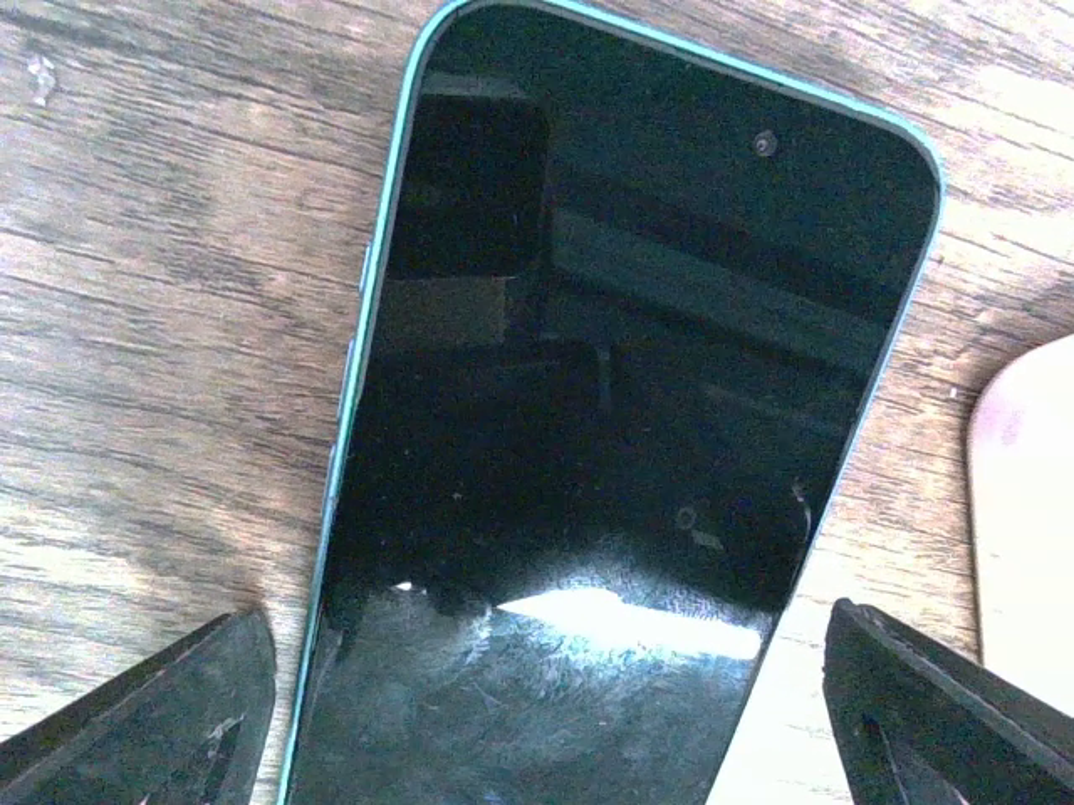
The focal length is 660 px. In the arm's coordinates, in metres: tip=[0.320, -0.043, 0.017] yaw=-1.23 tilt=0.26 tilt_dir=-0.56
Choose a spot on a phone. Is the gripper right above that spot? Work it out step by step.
Phone: at (646, 252)
Where the gripper would land: (543, 635)
Gap right in the picture ≈ 0.013 m
Gap up in the picture ≈ 0.056 m
Picture right, in the arm's axes = (cos(yaw), sin(yaw)) = (cos(-1.23), sin(-1.23)) = (0.334, -0.942)
Picture up, in the arm's axes = (-sin(yaw), cos(yaw)) = (0.942, 0.334)
Move = gap right × picture right + gap up × picture up = 0.013 × (0.334, -0.942) + 0.056 × (0.942, 0.334) = (0.057, 0.006) m
Goal = tip + move = (0.320, -0.043) + (0.057, 0.006) = (0.377, -0.037) m
Length of the move = √(0.057² + 0.006²) = 0.057 m
Lined up (within 0.02 m)? 0.057 ≥ 0.02, so no
